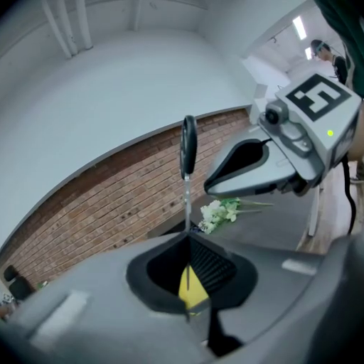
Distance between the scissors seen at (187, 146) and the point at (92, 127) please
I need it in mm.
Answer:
875
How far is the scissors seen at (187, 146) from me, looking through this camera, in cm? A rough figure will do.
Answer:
11
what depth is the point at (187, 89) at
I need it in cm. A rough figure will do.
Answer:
80
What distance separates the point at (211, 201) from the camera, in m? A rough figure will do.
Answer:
0.83
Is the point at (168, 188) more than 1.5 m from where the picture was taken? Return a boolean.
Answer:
False
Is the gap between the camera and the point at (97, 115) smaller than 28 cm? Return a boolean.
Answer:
False
